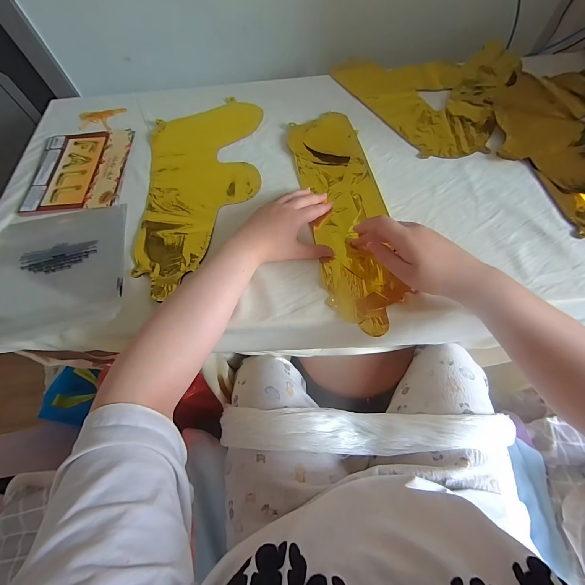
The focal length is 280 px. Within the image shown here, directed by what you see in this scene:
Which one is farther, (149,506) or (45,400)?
(45,400)

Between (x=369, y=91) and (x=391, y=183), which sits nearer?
(x=391, y=183)

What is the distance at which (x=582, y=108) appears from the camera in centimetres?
52.1

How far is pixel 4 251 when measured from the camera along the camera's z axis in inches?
17.99

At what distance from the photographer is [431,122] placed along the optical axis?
0.53 metres

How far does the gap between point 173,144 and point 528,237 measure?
24.41 inches

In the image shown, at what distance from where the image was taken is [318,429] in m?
0.52

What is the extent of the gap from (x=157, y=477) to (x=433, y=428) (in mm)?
431

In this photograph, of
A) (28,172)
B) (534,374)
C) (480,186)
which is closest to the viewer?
(534,374)

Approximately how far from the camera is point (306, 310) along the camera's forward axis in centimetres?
38.9

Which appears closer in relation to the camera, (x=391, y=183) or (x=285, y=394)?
(x=391, y=183)

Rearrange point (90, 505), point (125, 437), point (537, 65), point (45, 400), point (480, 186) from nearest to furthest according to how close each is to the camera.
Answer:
point (90, 505), point (125, 437), point (480, 186), point (537, 65), point (45, 400)

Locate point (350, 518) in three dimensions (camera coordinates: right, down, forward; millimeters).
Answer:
(70, 271, 351)

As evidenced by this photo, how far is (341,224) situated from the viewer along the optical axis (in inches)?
17.40

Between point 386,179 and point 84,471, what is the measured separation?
53.6 centimetres

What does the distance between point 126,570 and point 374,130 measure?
0.65 m

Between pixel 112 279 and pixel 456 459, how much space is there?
24.09 inches

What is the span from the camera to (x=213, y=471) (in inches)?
22.65

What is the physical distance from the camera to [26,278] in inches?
17.07

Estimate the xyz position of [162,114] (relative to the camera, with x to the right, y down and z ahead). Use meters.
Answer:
(-0.272, -0.375, 0.580)

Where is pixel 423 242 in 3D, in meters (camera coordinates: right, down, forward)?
(0.150, -0.059, 0.321)

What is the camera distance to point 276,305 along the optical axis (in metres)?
0.39

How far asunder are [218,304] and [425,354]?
0.47m
